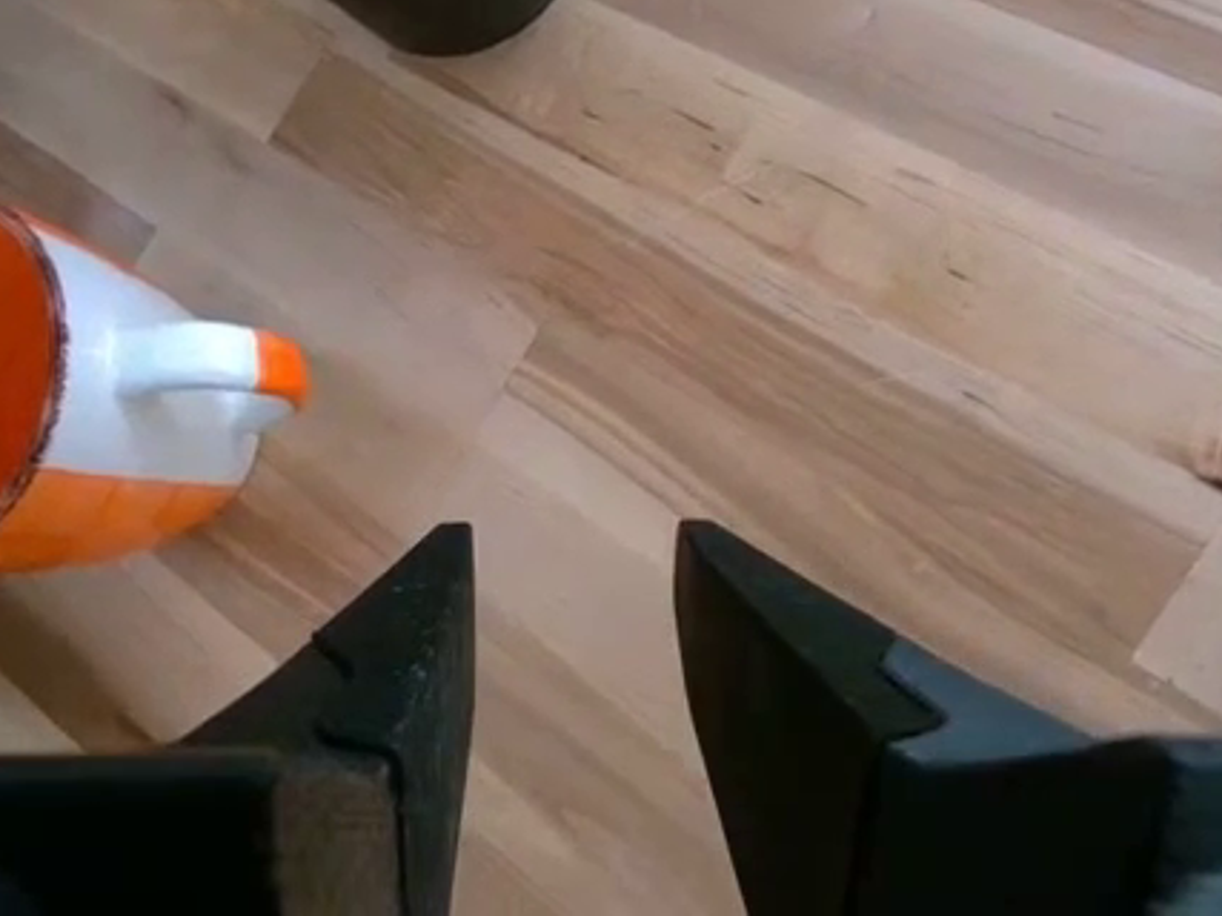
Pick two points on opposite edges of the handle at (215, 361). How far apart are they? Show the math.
Physical span ≈ 4.2 cm
Endpoints: (115, 355), (303, 368)
Span in pixels = √((303 − 115)² + (368 − 355)²) = 188 px
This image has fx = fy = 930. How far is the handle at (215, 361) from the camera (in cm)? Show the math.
Depth = focal length × physical span ÷ span in pixels = 930 × 4.2 ÷ 188 = 20.8 cm
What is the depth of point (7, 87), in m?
0.353
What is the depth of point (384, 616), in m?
0.079
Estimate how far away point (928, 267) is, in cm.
24.6
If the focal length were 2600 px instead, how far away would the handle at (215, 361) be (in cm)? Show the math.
Depth = focal length × physical span ÷ span in pixels = 2600 × 4.2 ÷ 188 = 58.1 cm
